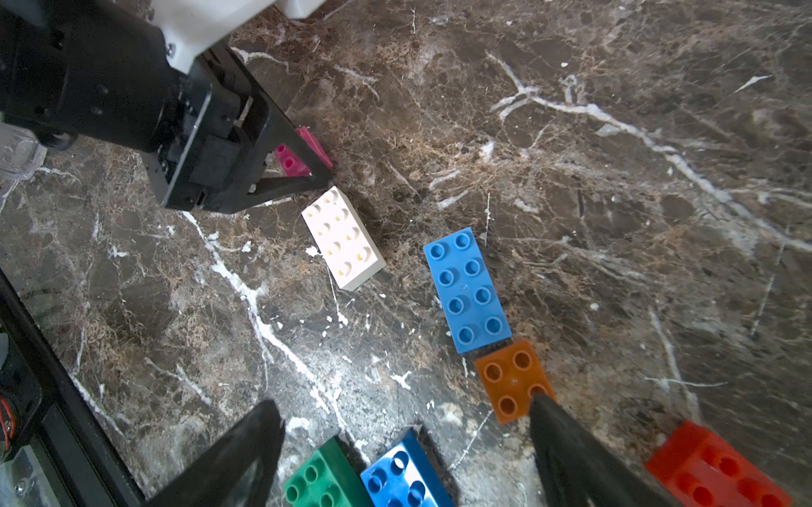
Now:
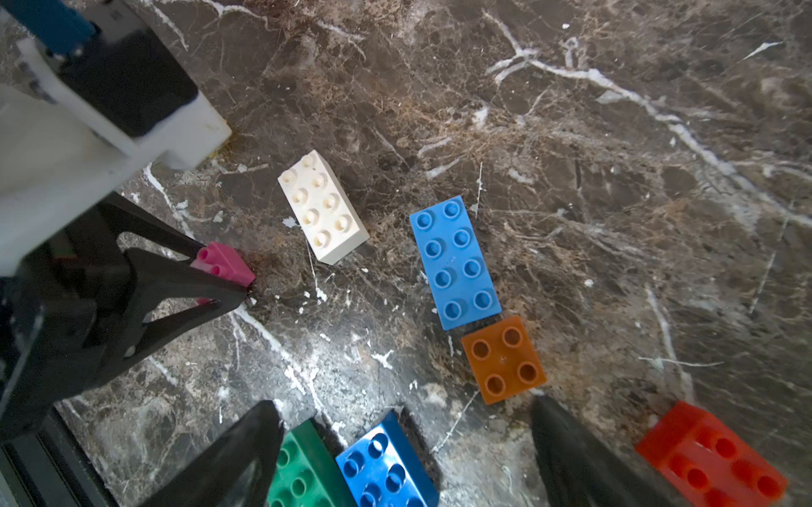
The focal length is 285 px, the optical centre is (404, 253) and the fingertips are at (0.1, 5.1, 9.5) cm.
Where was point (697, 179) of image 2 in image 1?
[694, 207]
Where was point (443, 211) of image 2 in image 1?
[454, 242]
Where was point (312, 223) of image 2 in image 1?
[335, 254]
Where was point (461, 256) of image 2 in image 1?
[473, 284]
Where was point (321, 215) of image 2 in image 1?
[342, 247]
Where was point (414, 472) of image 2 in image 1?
[434, 488]
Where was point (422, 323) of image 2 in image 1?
[437, 345]
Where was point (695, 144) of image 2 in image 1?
[691, 173]
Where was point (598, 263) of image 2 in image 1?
[602, 287]
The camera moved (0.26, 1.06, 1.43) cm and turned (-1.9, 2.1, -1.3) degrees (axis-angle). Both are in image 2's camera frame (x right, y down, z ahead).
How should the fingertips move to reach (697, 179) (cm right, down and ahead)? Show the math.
Same point in image 1: (694, 207)
Lens distortion: small
Corrected for the turn = (694, 207) rotated by (1.9, -2.1, 1.3) degrees = (676, 205)
Shift in y = 205 - 179 = 26 px
Pixels from centre = 205 - 253 = -48 px
Depth = (focal length * move down - pixels from centre * move ahead) / shift = (285 * 1.06 - (-48) * 1.43) / 26 = (302.1 - (-68.64)) / 26 = 370.74 / 26 = 14.3 cm
Right of the camera: about 14.7 cm
Down from the camera: about -3.4 cm
Offset = (right, down, depth) - fingertips = (14.7, -3.4, 14.3) - (0.1, 5.1, 9.5) = (14.6, -8.5, 4.8) cm
Is that point where the fingertips would close? no
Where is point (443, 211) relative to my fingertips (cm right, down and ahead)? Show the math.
Same point in image 1: (454, 242)
Lens distortion: small, but non-square pixels can throw off triangulation
Depth by eye: about 15.7 cm
Right of the camera = (x - centre x) * depth / focal length = (443 - 404) * 15.7 / 285 = 2.1 cm
Down from the camera = (y - centre y) * depth / focal length = (211 - 253) * 15.7 / 285 = -2.3 cm
Offset = (right, down, depth) - fingertips = (2.1, -2.3, 15.7) - (0.1, 5.1, 9.5) = (2.0, -7.4, 6.2) cm
Is that point where the fingertips would close? no
